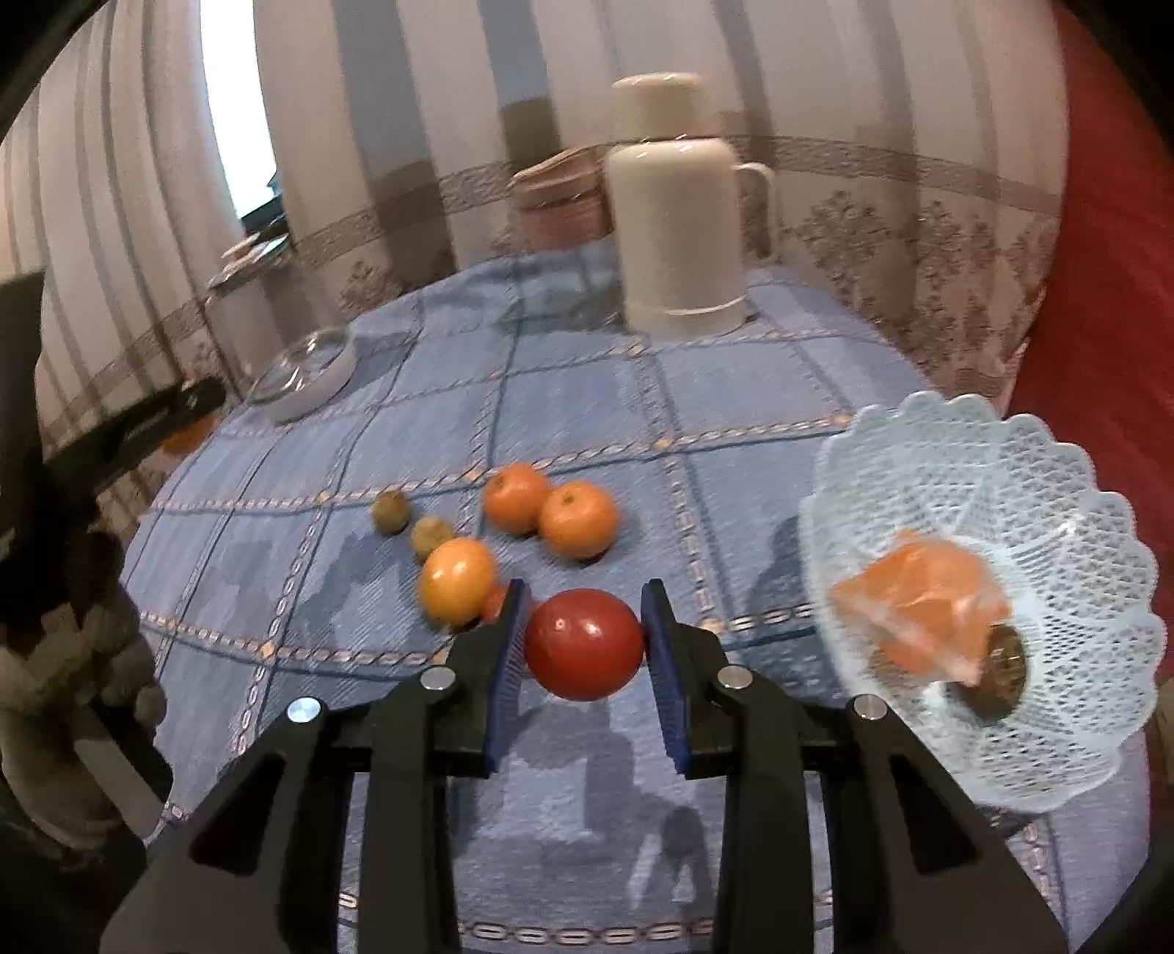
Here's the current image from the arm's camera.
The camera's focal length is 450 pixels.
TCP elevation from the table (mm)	72
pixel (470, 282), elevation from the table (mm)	39
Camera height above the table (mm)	186
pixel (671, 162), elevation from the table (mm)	156
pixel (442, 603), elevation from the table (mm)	21
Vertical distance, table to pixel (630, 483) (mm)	0
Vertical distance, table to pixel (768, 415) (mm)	0
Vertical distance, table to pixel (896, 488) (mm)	19
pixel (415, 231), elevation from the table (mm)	110
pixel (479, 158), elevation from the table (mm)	188
